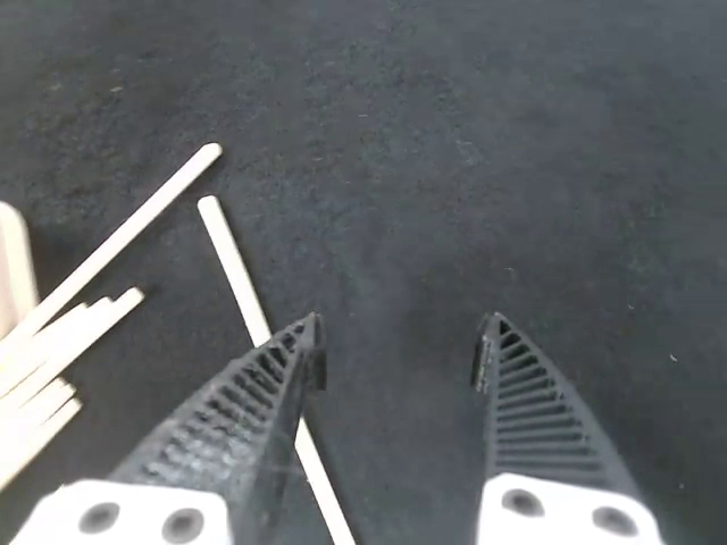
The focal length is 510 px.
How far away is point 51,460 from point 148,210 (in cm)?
9.5

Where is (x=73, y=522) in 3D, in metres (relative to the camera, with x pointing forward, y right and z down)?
(0.073, -0.040, 0.037)

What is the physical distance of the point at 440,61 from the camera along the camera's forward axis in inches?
8.12

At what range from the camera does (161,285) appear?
0.193 metres

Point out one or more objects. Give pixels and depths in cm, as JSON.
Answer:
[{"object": "lone stick", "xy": [240, 278], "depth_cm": 19.0}]

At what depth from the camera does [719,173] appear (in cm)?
18.2

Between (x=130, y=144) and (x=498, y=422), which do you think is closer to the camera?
(x=498, y=422)

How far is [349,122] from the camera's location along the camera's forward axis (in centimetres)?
20.4

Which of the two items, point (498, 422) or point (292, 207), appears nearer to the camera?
point (498, 422)

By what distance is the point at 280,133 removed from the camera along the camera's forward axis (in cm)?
20.6

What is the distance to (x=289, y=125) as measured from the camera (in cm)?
20.6

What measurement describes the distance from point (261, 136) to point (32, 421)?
132mm

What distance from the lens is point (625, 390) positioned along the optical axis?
16.7 cm

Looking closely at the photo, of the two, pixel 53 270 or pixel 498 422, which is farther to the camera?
pixel 53 270

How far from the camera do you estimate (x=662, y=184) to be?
18.3cm

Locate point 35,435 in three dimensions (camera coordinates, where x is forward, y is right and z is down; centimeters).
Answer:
(17.8, -11.1, 5.9)

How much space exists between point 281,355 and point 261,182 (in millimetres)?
99

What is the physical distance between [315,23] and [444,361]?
149mm
